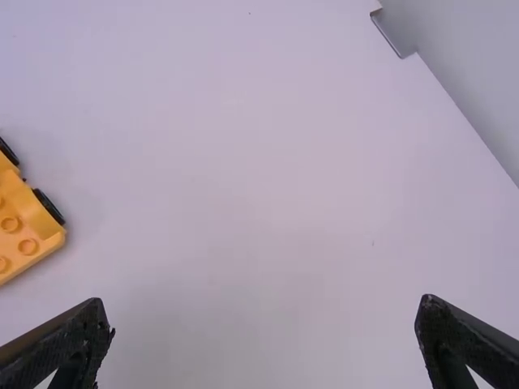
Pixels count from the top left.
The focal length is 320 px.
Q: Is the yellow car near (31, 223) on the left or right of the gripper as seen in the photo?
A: Left!
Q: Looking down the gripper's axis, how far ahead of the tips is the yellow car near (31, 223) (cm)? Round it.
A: Still 8 cm.
